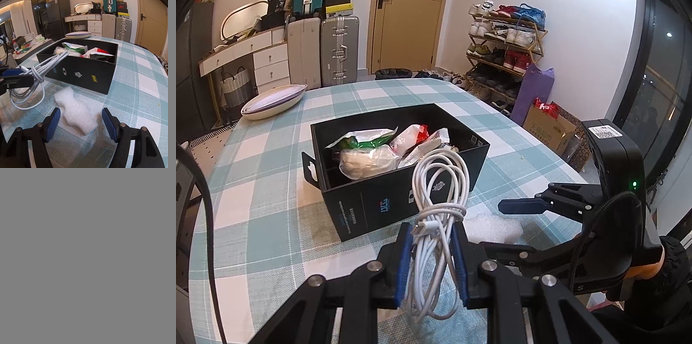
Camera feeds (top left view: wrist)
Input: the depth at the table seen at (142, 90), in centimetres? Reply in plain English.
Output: From the viewpoint of this photo, the table seen at (142, 90) is 16 cm away.
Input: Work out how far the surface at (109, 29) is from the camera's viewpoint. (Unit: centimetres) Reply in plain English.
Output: The surface at (109, 29) lies at roughly 139 cm from the camera.
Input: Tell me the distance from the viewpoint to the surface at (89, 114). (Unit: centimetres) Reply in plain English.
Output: Seen from the camera, the surface at (89, 114) lies at a depth of 11 cm.
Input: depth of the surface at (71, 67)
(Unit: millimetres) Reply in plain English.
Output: Seen from the camera, the surface at (71, 67) lies at a depth of 147 mm.
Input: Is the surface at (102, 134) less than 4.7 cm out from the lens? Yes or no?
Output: no
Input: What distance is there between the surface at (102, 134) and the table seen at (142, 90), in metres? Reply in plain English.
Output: The direct distance between the surface at (102, 134) and the table seen at (142, 90) works out to 0.15 m.
